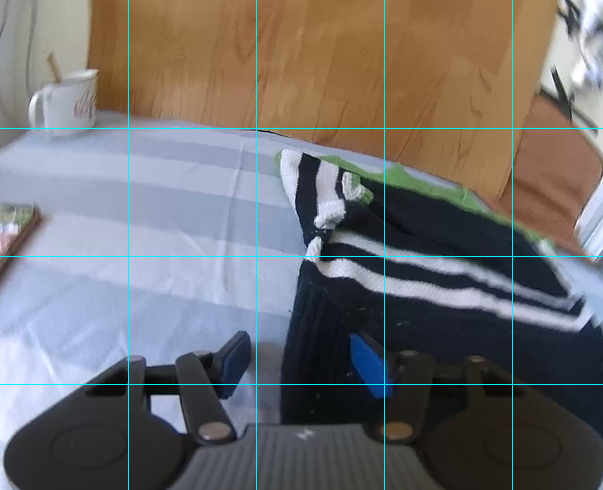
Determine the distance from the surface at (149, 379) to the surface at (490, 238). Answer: ~32.5 cm
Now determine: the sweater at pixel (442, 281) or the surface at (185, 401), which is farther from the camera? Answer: That would be the sweater at pixel (442, 281).
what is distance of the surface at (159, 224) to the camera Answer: The camera is 21.5 cm from the surface at (159, 224).
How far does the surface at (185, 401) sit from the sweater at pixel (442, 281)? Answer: My estimate is 21.2 cm.
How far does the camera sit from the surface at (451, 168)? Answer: Approximately 47.0 cm.
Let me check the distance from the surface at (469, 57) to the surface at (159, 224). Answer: Approximately 48.4 cm.
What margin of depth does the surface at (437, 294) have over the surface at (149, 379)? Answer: Depth difference is 12.9 cm.
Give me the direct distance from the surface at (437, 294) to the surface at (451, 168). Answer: Just about 34.6 cm.
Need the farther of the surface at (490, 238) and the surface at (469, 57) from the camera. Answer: Looks like the surface at (469, 57).
